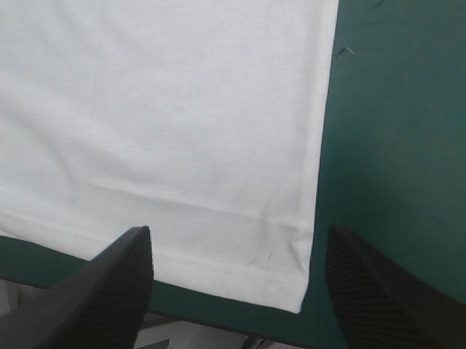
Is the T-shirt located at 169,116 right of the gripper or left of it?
Left
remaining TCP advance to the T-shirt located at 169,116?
13.1cm
